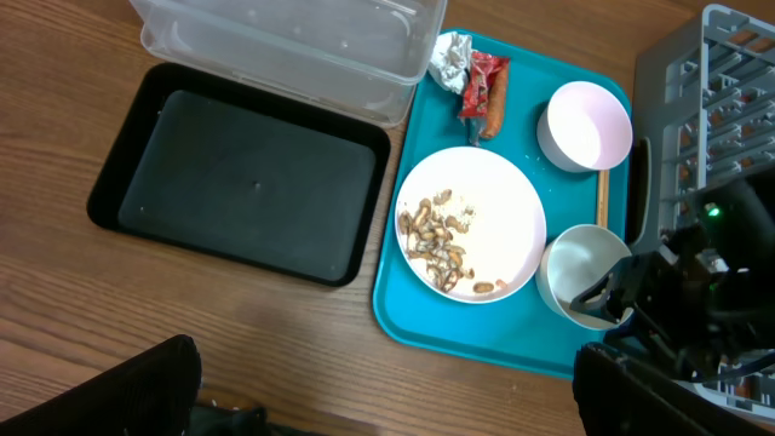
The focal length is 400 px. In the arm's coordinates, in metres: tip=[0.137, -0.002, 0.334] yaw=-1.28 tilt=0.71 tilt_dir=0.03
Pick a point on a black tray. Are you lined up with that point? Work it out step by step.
Black tray: pixel (248, 188)
Where the gripper would land if lowered vertically: (319, 320)
Gap right in the picture ≈ -0.084 m
Gap up in the picture ≈ 0.143 m
Picture right, in the arm's axes = (cos(yaw), sin(yaw)) = (cos(-1.28), sin(-1.28)) = (0.287, -0.958)
Picture up, in the arm's axes = (-sin(yaw), cos(yaw)) = (0.958, 0.287)
Move = gap right × picture right + gap up × picture up = -0.084 × (0.287, -0.958) + 0.143 × (0.958, 0.287) = (0.113, 0.122) m
Target = tip + move = (0.137, -0.002) + (0.113, 0.122) = (0.250, 0.120) m
Length of the move = √(0.113² + 0.122²) = 0.166 m
Lined up (within 0.02 m)? 0.166 ≥ 0.02, so no
